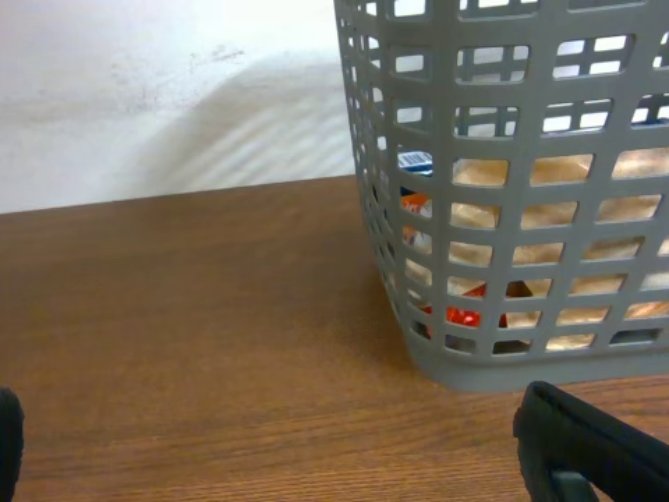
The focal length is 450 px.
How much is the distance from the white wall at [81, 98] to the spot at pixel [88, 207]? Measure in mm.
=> Estimated: 146 mm.
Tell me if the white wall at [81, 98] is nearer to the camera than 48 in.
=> Yes.
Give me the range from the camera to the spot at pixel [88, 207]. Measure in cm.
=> The camera is 59.6 cm from the spot at pixel [88, 207].
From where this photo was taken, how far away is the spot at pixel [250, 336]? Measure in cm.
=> Roughly 36.3 cm.
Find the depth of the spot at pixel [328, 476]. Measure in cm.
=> About 26.1 cm from the camera.
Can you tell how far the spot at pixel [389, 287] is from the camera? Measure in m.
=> The spot at pixel [389, 287] sits about 0.371 m away.
